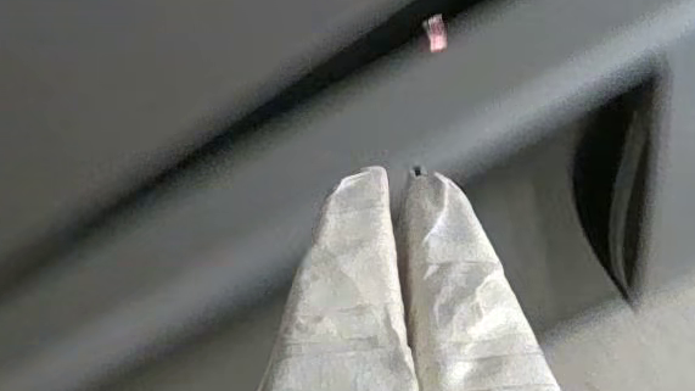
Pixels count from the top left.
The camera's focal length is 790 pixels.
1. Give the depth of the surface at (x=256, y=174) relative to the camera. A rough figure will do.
22 cm
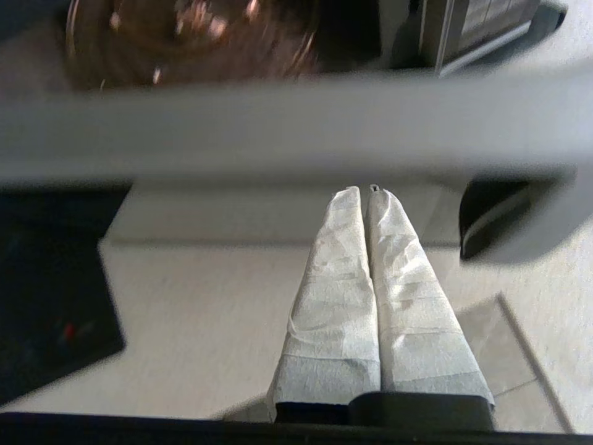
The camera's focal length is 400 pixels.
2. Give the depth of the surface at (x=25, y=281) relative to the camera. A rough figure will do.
50 cm
